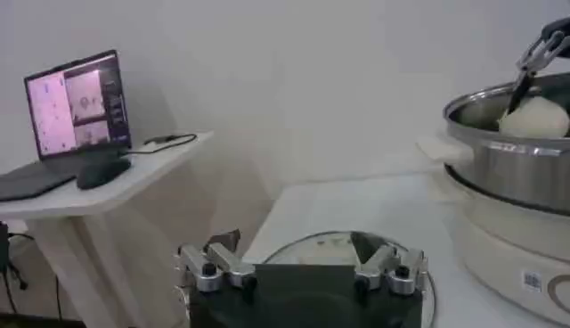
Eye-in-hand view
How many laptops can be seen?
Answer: One
How far from the camera would you say the cover seen at x=343, y=250 is? Tell me briefly.
Answer: Maybe 20.3 inches.
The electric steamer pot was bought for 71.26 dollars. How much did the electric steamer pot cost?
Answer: 71.26 dollars
Camera-to-laptop seen at x=76, y=116 range? Tell me briefly.
Answer: Roughly 33.3 inches from the viewpoint.
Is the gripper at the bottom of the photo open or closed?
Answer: It is open
Can you estimate how far the spot at x=233, y=160 is from the laptop seen at x=76, y=116? Tell me briefly.
Answer: Roughly 18.5 inches.
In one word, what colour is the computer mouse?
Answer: Black
I want to know how far the spot at x=12, y=176 is from the camera. Tell me briefly.
Answer: 30.3 inches from the camera.
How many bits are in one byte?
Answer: Eight bits
